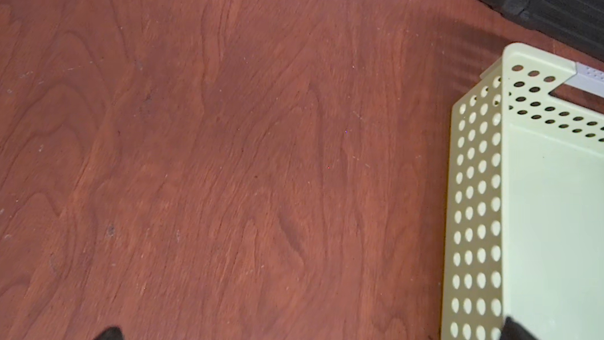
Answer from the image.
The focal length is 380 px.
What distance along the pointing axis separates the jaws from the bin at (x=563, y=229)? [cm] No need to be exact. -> Close to 20 cm.
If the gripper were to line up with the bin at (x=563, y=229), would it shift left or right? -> Looks like right.
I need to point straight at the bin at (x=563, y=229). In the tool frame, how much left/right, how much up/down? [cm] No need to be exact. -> Move the gripper 22 cm to the right and 15 cm down.
